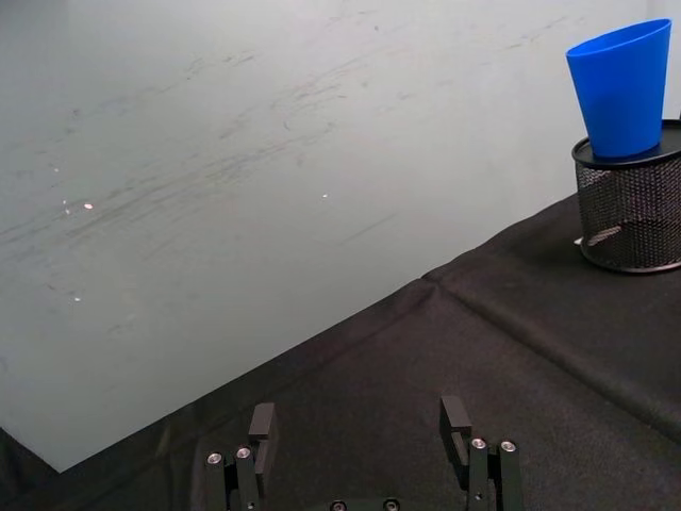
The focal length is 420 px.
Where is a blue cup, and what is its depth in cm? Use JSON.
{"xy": [618, 68], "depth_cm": 28.5}
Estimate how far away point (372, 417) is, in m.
0.311
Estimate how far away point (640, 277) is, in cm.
33.2
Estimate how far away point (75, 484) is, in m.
0.365
